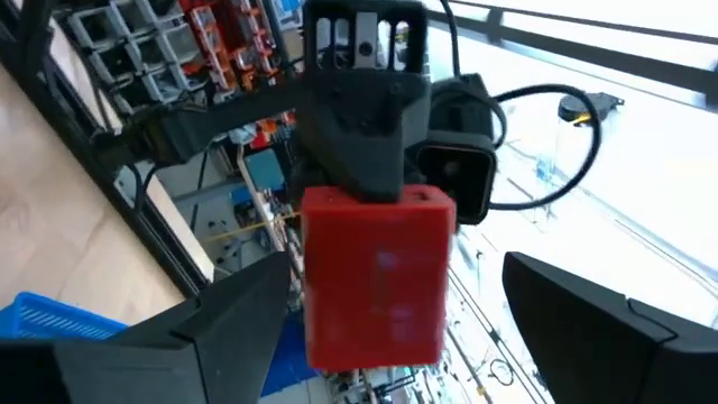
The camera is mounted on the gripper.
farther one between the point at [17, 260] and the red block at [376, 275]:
The point at [17, 260].
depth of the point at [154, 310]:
0.525 meters.
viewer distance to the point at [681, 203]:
2.669 meters.
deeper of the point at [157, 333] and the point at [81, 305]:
The point at [81, 305].
